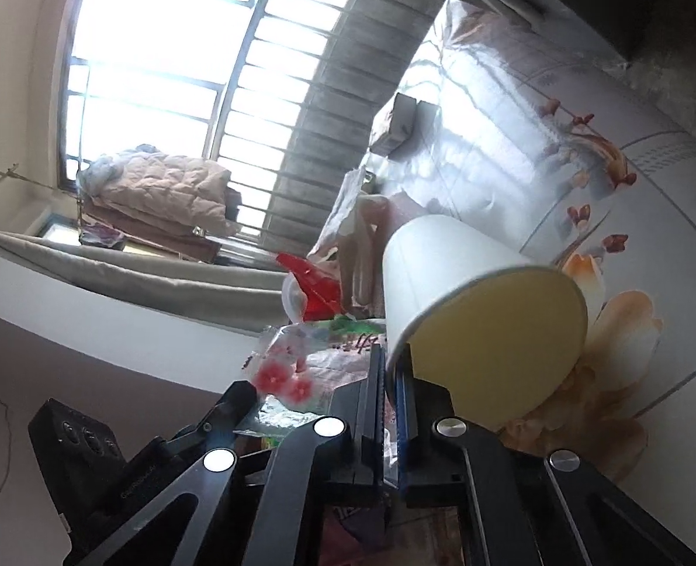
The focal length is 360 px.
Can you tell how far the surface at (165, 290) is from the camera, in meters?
around 1.380 meters

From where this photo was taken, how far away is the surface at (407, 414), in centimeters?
around 8.7 centimeters

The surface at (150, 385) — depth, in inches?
around 43.3 inches

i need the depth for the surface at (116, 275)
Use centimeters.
around 130.9 centimeters

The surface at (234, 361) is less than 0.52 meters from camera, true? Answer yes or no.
no

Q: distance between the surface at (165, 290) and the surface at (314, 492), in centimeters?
around 152.2 centimeters

